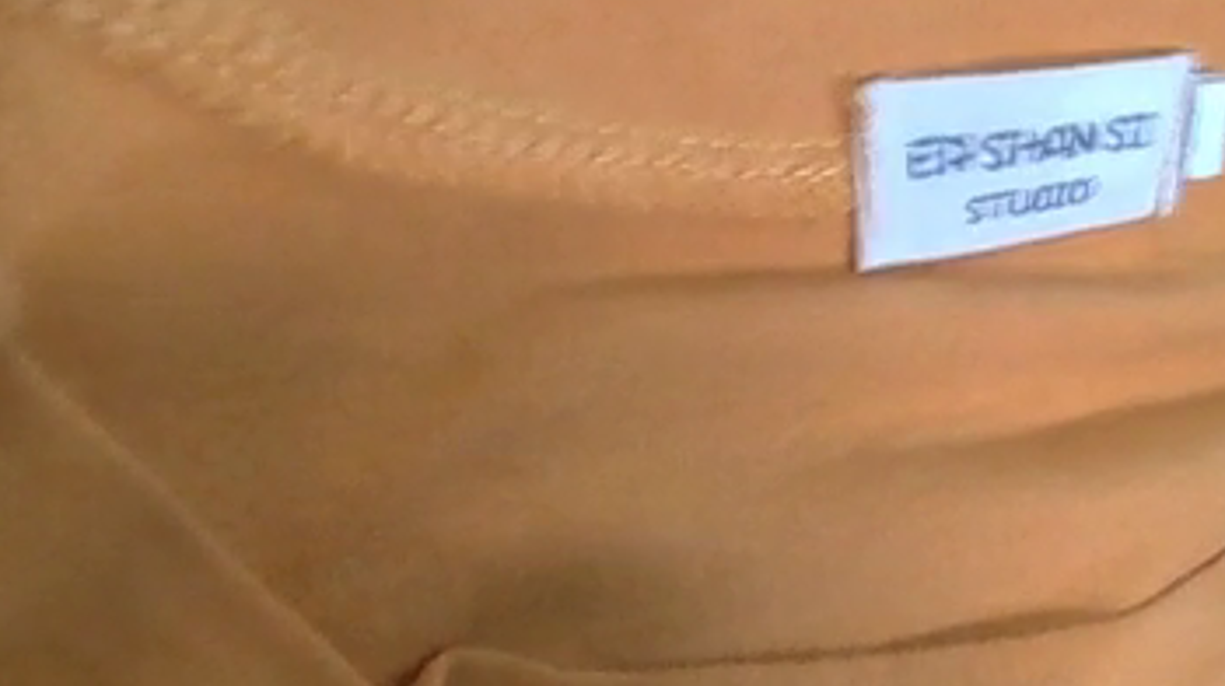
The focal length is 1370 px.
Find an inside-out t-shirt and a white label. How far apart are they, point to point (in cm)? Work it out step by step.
Inside-out t-shirt: pixel (558, 477), depth ≈ 11.2 cm
White label: pixel (1023, 162), depth ≈ 13.2 cm
Difference across the image ≈ 5.3 cm
Depth difference = 13.2 - 11.2 = 2.0 cm
Distance = √(difference across the image² + depth difference²) = √(5.3² + 2.0²) = 5.7 cm
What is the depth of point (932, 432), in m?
0.13
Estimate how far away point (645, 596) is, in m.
0.12
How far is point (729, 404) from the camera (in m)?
0.12
